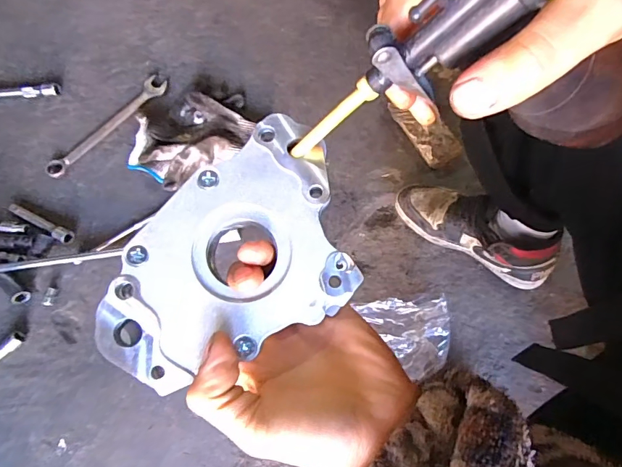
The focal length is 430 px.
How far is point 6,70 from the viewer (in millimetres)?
870

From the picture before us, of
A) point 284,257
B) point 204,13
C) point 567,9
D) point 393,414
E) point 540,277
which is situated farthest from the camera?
point 204,13

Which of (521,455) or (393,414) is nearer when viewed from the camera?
(521,455)

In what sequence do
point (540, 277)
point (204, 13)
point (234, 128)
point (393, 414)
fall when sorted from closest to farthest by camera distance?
point (393, 414) < point (540, 277) < point (234, 128) < point (204, 13)

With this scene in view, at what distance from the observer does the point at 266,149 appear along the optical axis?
0.25 metres

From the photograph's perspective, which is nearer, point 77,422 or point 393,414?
point 393,414

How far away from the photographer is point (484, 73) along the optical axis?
16.4 centimetres

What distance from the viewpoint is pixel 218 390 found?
0.683ft

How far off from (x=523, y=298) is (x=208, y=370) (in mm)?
634

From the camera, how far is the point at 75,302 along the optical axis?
0.73m

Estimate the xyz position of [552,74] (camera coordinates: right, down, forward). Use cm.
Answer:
(9.3, -6.1, 15.7)

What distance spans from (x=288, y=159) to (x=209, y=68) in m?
0.65

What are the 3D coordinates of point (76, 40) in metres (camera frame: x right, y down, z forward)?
(-0.431, -0.359, 0.880)

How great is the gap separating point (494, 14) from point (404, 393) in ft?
0.58

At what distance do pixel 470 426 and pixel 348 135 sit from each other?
2.154 ft

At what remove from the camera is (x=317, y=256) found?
238 millimetres

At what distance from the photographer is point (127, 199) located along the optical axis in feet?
2.59

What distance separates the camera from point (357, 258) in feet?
2.50

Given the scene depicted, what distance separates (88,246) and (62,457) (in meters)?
0.32

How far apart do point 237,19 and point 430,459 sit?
860 mm

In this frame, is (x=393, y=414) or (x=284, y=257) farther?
(x=284, y=257)

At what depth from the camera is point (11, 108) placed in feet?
2.77

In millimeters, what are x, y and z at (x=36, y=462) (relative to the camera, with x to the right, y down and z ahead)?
(-394, 336, 658)
